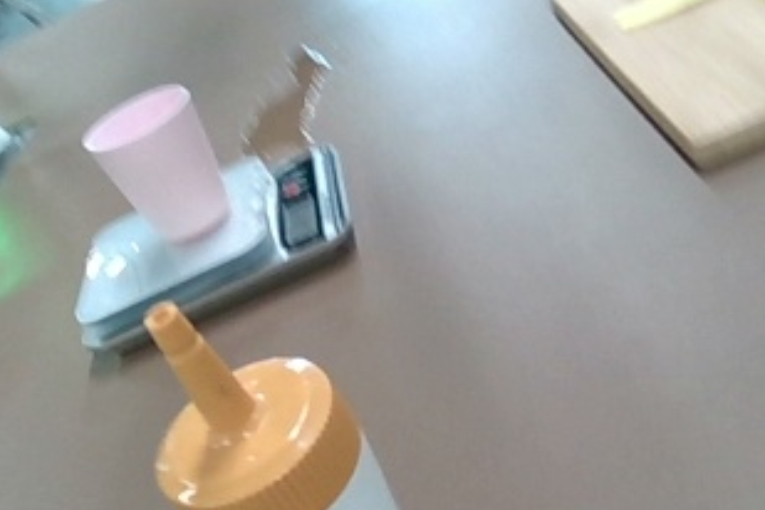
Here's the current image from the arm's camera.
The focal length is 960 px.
If both were the same real size, which would look bigger in the photo: the pink cup or the bottle located at (x=268, y=466)?

The bottle.

Which way, rightward or leftward in the camera's view, must the pink cup be slid to knock into the bottle located at (x=268, y=466)?

Rightward.

If a crop box centered on the bottle located at (x=268, y=466) were slid until it was centered on the pink cup, would it slide right or left?

Left.

